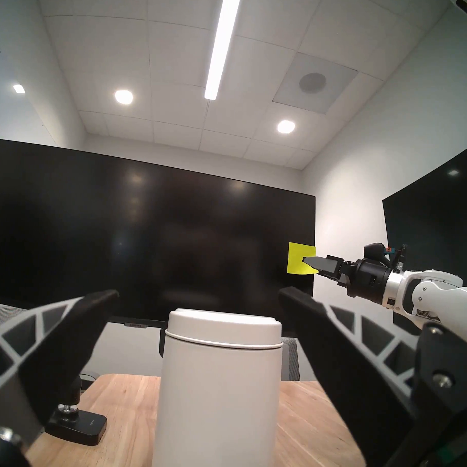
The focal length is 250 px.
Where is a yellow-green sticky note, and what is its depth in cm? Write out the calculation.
Position in the image: (297, 252)
Opposite edges: (302, 274), (304, 244)
Apparent size = √((304 - 302)² + (274 - 244)²) = 30 px
Physical size ≈ 7.4 cm
Distance from the camera = focal length · physical size / apparent size = 250 · 7.4 / 30 = 61.7 cm
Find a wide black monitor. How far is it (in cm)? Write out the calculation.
Position in the image: (66, 223)
Opposite edges: (128, 321), (150, 163)
Apparent size = √((150 - 128)² + (321 - 163)²) = 160 px
Physical size ≈ 35.1 cm
Distance from the camera = focal length · physical size / apparent size = 250 · 35.1 / 160 = 54.8 cm
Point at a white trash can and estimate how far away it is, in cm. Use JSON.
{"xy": [218, 401], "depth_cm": 26.8}
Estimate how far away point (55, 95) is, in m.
2.331
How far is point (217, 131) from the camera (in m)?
2.976
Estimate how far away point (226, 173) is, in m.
3.355
